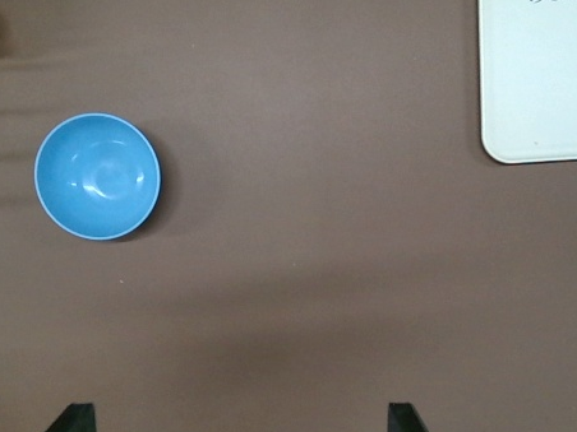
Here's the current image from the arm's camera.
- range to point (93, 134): 21 in
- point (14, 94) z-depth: 22 in
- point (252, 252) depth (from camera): 23 in
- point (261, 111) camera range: 22 in
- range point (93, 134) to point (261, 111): 7 in
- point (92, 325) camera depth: 23 in
